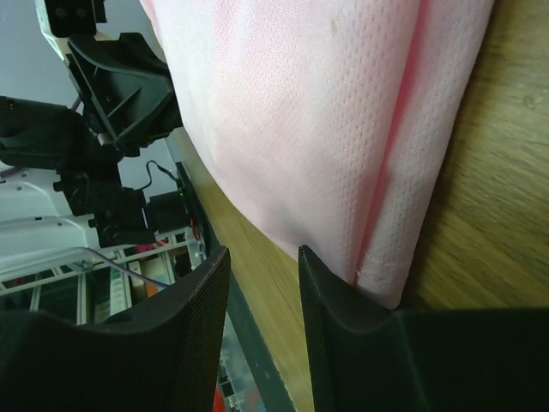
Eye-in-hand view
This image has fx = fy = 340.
How should I move, left or right, to get my gripper in line with the pink cloth seen at [319, 105]?
right
What's the distance from my viewpoint to the pink cloth seen at [319, 105]? Measure in inches. No need to be exact.
approximately 4 in
